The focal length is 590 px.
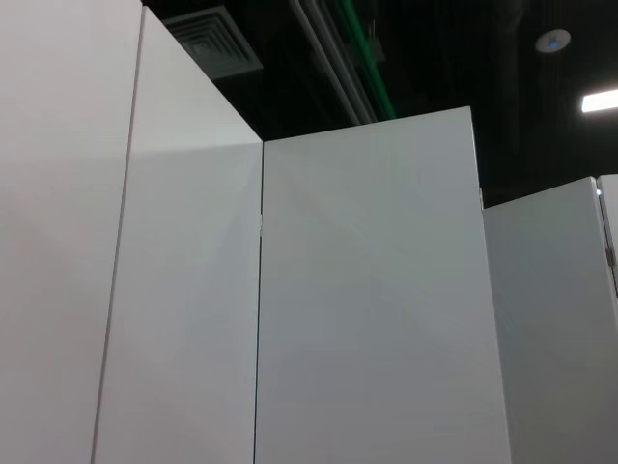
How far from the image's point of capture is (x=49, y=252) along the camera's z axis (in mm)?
603

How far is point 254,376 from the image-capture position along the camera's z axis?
39.72 inches

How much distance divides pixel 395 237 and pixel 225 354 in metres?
0.352

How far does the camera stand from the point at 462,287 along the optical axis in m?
0.962

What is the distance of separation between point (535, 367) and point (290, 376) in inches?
30.61

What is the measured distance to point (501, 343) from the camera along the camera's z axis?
156.4cm

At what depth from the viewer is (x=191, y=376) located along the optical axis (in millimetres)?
823

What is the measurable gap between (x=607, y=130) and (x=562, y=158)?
1.659 feet

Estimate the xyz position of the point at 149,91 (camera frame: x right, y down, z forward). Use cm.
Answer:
(-20.8, -19.4, 80.2)

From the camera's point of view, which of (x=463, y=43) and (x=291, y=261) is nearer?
(x=291, y=261)

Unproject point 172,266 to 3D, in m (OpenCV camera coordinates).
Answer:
(-0.180, 0.044, 0.814)

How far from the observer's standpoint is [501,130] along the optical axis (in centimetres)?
478.8

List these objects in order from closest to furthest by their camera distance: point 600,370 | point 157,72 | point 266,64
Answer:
point 157,72
point 600,370
point 266,64

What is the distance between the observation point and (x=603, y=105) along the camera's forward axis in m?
3.990

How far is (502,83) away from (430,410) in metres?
3.771

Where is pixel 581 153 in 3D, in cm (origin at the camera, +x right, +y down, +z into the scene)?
(234.4, -68.4, 499.1)

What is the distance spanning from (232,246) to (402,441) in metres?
0.411

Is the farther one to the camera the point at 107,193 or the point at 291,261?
the point at 291,261

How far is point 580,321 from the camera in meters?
1.429

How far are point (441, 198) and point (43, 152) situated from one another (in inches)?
25.75

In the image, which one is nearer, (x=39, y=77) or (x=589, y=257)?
(x=39, y=77)

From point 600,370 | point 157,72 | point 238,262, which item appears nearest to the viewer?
point 157,72

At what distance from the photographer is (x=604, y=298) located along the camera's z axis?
1.403m
